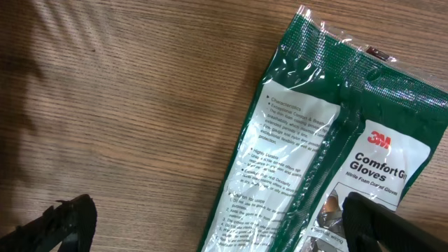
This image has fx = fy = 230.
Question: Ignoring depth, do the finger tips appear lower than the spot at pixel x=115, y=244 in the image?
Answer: No

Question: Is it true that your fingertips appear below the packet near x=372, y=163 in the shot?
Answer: Yes

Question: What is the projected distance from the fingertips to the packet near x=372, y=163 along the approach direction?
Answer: Approx. 2.3 inches

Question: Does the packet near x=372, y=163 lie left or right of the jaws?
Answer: Right

